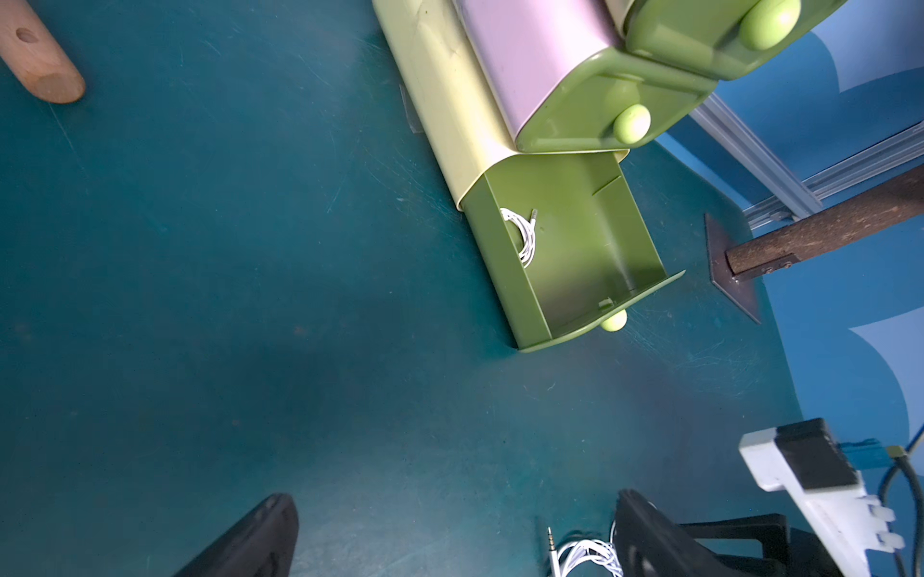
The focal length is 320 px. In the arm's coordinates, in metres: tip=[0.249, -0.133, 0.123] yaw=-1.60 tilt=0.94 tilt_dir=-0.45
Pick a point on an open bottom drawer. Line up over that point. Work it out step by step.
Open bottom drawer: at (590, 240)
Spot straight below the gripper: (361, 460)
Gap right in the image ≈ 0.221 m
Gap up in the image ≈ 0.195 m
Image right, in the arm's axes = (cos(yaw), sin(yaw)) = (cos(-1.60), sin(-1.60)) = (-0.029, -1.000)
Image up, in the arm's axes = (-sin(yaw), cos(yaw)) = (1.000, -0.029)
Move = gap right × image right + gap up × image up = 0.221 × (-0.029, -1.000) + 0.195 × (1.000, -0.029) = (0.189, -0.227) m
Goal = tip + move = (0.249, -0.133) + (0.189, -0.227) = (0.438, -0.360) m
Length of the move = √(0.189² + (-0.227)²) = 0.295 m
Lined up to begin with (within 0.02 m)? 0.295 ≥ 0.02, so no
